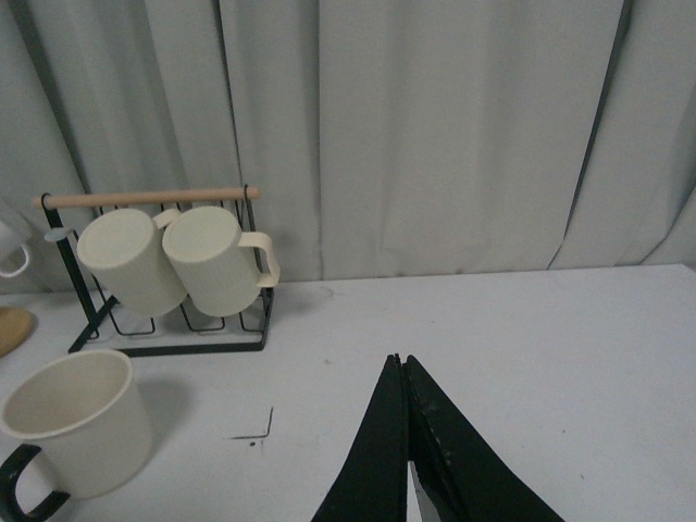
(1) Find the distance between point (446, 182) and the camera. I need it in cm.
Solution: 53.6 centimetres.
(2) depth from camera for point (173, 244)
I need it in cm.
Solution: 40.9 centimetres.
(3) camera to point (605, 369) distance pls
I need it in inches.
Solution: 18.2 inches.
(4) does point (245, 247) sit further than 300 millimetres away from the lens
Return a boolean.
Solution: True
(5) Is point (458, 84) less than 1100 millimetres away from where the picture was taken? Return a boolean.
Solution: True
